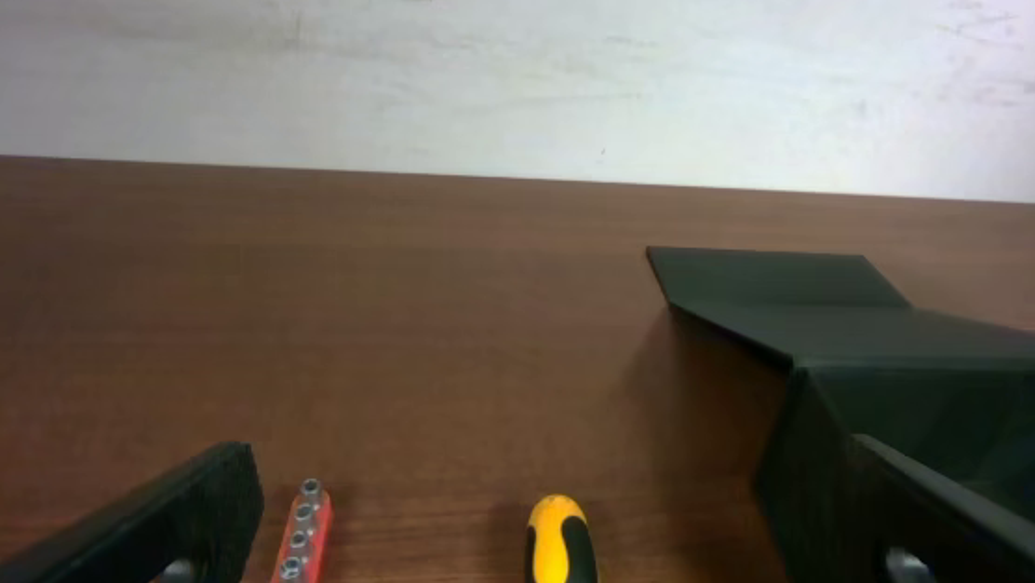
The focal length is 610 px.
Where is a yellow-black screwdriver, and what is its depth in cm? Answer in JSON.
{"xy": [561, 559], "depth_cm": 23.4}
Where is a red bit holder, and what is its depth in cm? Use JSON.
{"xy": [309, 522], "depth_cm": 25.4}
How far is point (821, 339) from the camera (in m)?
0.33
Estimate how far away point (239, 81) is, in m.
0.56
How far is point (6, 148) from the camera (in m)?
0.56
